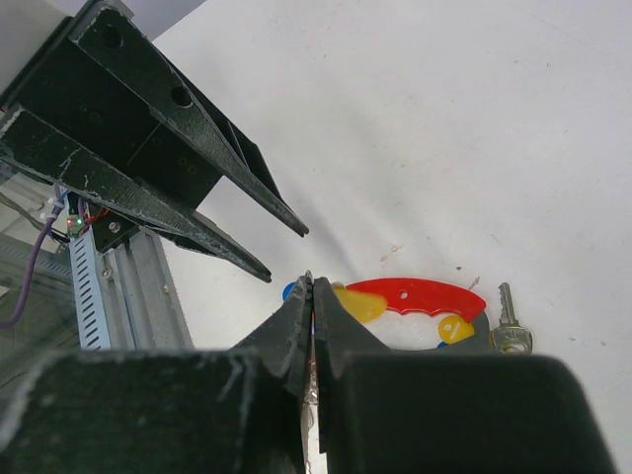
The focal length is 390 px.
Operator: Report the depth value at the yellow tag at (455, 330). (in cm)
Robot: Close to 27.7 cm.
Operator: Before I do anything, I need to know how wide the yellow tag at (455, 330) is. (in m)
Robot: Approximately 0.021 m.
